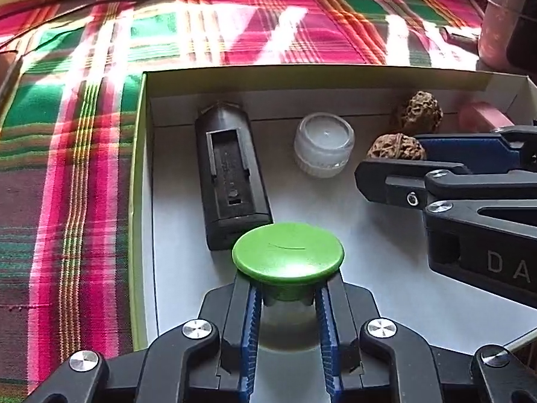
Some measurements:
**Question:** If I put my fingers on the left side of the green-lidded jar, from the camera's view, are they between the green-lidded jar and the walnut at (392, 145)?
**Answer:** no

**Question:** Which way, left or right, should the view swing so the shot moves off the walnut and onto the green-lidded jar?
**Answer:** left

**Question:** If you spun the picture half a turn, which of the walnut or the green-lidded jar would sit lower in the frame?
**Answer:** the walnut

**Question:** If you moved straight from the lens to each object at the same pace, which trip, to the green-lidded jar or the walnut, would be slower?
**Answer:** the walnut

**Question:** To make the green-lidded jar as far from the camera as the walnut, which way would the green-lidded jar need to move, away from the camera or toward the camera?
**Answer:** away from the camera

